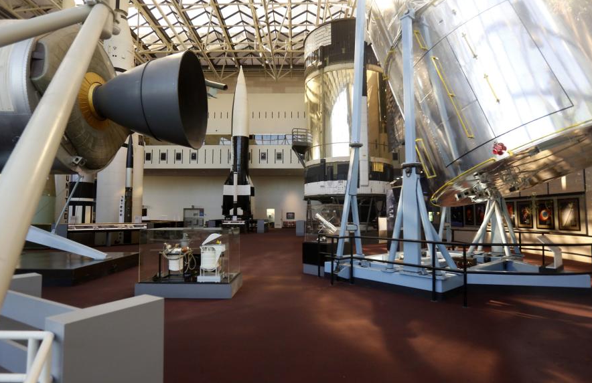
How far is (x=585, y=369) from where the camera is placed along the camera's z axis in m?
2.70

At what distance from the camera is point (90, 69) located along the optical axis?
300 centimetres

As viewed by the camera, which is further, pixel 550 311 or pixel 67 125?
pixel 550 311

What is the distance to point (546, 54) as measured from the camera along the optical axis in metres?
4.08

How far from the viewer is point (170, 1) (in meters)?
17.7

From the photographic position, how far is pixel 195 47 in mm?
23656

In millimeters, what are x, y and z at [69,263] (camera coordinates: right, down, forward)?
(-4388, 1408, 6585)

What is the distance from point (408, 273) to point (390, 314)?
135cm

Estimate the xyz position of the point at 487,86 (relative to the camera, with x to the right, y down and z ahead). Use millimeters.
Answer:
(2566, -1409, 4580)

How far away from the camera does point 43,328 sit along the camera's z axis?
1.63 metres

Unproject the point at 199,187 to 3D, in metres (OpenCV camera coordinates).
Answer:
(-7.52, -0.30, 26.63)

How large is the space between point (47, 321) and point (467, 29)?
5477mm

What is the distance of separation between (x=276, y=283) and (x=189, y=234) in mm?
1789

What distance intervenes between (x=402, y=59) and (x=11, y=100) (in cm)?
563

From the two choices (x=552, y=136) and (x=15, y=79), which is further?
(x=552, y=136)

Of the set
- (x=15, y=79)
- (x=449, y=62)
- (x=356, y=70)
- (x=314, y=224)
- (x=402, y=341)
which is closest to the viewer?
(x=15, y=79)

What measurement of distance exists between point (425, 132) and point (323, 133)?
10207 millimetres

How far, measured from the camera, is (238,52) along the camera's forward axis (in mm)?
23621

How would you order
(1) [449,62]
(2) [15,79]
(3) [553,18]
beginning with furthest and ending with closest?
(1) [449,62]
(3) [553,18]
(2) [15,79]

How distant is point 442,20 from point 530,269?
4.46 metres

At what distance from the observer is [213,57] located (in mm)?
25093

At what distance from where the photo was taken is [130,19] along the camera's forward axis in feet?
66.0

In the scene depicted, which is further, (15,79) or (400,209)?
(400,209)
